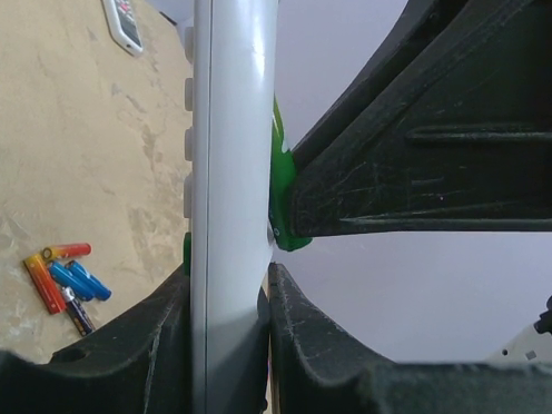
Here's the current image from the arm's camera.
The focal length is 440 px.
What's nearer the camera in this picture, the point at <87, 343> or the point at <345, 269>? Answer: the point at <87, 343>
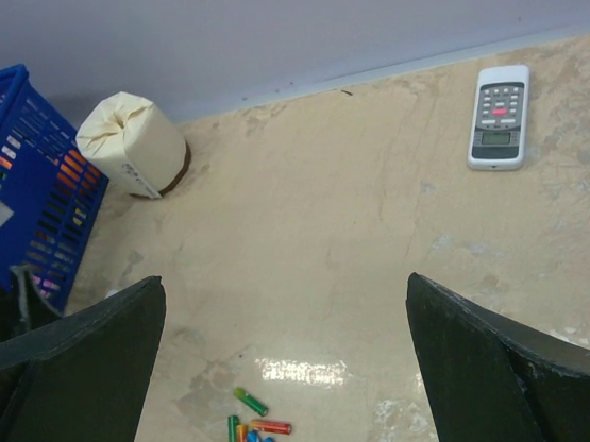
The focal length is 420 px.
What's nearer the camera in this picture, the point at <375, 139> or the point at <17, 355>? Answer: the point at <17, 355>
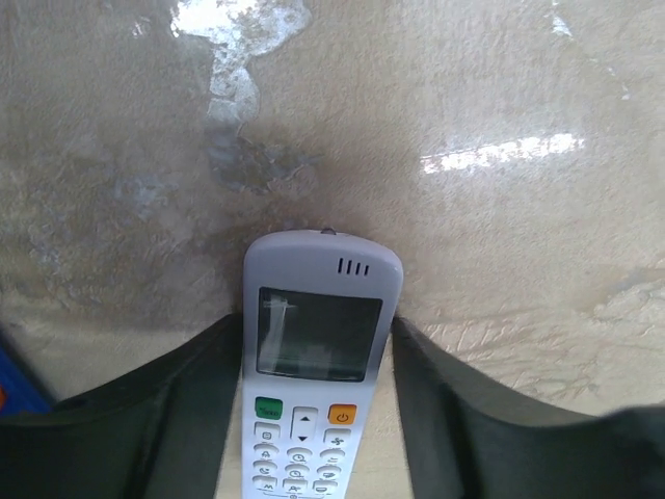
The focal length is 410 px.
What's nearer the camera in this picture, the point at <118, 471> or the point at <429, 481>? Answer: the point at <118, 471>
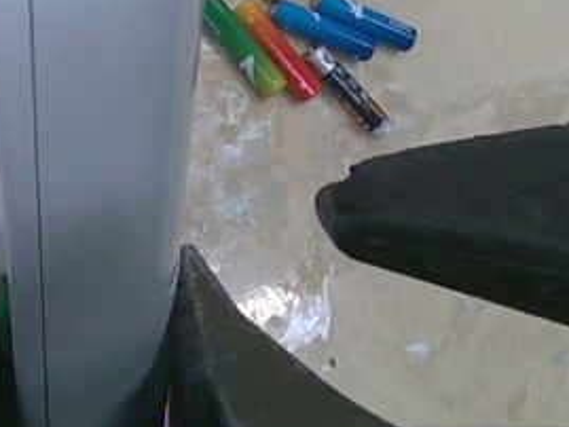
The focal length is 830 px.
What's nearer the camera in this picture, the point at <43, 130> or the point at <510, 364>? Answer: the point at <43, 130>
